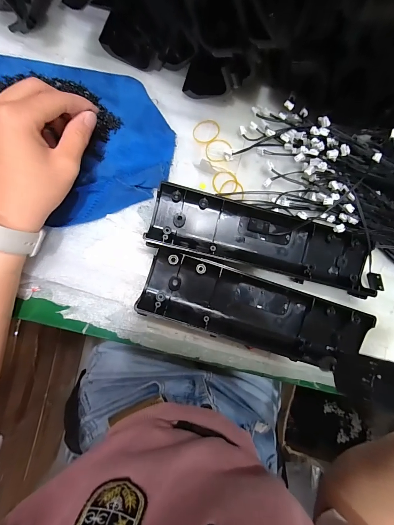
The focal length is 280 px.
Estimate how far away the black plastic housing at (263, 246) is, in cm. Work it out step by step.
Endpoints: (152, 217), (380, 276)
True size ≈ 25.9 cm
Size in pixels = √((380 − 152)² + (276 − 217)²) = 236 px
Distance from the camera = focal length × true size ÷ size in pixels = 280 × 25.9 ÷ 236 = 30.7 cm
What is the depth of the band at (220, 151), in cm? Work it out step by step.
Endpoints: (205, 150), (232, 150)
True size ≈ 3.1 cm
Size in pixels = 232 − 205 = 27 px
Distance from the camera = focal length × true size ÷ size in pixels = 280 × 3.1 ÷ 27 = 32.1 cm
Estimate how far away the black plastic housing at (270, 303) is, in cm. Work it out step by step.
Endpoints: (147, 278), (361, 345)
True size ≈ 24.0 cm
Size in pixels = √((361 − 147)² + (345 − 278)²) = 224 px
Distance from the camera = focal length × true size ÷ size in pixels = 280 × 24.0 ÷ 224 = 30.0 cm
